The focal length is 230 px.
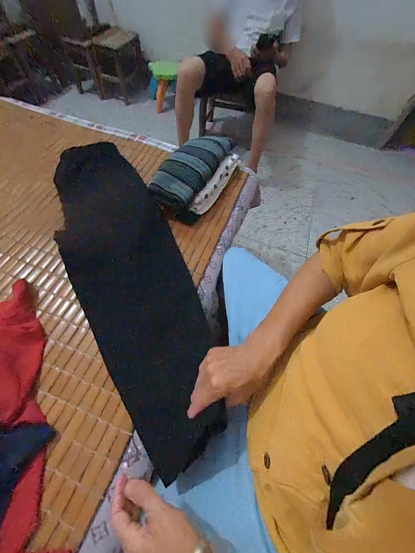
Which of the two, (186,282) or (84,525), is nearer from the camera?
(84,525)

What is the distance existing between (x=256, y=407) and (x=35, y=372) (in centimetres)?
40.3

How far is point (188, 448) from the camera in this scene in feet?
1.157

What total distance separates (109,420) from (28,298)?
0.313 m

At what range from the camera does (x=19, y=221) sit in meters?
0.598

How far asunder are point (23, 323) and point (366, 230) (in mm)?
614

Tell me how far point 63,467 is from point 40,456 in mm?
43

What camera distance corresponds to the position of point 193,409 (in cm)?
30.2

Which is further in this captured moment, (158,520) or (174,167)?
(174,167)

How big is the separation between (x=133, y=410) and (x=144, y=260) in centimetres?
30.5

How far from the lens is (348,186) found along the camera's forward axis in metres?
1.525

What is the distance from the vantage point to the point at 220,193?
651 mm

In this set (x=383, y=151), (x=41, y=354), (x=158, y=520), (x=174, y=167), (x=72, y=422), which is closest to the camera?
(x=158, y=520)

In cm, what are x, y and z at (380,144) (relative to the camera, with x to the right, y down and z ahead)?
(102.8, -78.8, 133.9)

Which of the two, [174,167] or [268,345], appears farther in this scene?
[174,167]

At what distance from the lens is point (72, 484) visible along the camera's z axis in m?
0.348

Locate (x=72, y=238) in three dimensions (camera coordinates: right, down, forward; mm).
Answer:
(-313, -89, 523)

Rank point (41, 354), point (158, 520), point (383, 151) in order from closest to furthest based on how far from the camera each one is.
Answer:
point (158, 520), point (41, 354), point (383, 151)

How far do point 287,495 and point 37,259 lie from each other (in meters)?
0.652

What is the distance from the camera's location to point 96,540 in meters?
0.317

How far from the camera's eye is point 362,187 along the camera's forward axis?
1560 mm

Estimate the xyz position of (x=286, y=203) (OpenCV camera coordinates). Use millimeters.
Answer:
(475, -440, 1357)

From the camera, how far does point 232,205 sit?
0.671 meters
